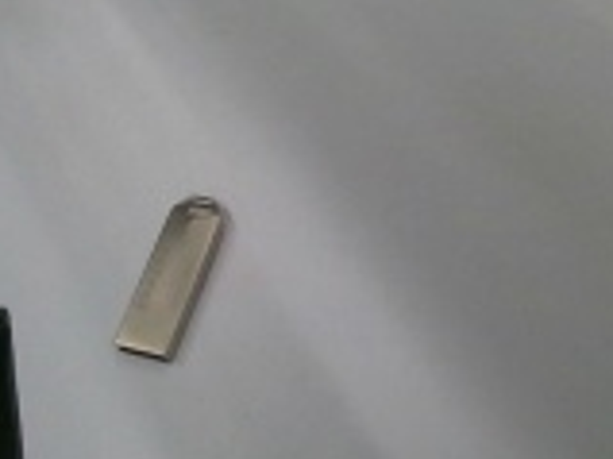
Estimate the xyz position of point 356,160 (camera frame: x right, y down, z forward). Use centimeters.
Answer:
(1.2, -1.6, 19.5)

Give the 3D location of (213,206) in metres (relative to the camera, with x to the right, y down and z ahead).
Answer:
(-0.021, -0.005, 0.191)

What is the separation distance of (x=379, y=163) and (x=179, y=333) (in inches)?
2.33

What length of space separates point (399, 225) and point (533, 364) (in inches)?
1.68

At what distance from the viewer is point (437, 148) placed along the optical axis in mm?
192

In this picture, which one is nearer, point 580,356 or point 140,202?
point 580,356

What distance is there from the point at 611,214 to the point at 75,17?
151 mm

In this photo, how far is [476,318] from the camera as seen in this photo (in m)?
0.170

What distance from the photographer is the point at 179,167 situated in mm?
203

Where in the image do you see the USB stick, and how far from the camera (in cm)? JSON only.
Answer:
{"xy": [171, 279], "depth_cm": 18.4}

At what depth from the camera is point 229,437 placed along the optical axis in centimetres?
16.7

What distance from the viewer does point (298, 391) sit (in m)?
0.169

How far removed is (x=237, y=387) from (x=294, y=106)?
0.236 feet

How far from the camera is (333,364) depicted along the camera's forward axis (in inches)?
6.73

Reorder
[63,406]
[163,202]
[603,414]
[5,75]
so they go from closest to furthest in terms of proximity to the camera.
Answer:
[603,414] < [63,406] < [163,202] < [5,75]

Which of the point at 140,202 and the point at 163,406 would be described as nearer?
the point at 163,406

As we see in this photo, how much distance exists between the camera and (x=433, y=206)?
0.607 feet

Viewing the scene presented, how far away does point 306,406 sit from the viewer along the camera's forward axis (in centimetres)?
16.7
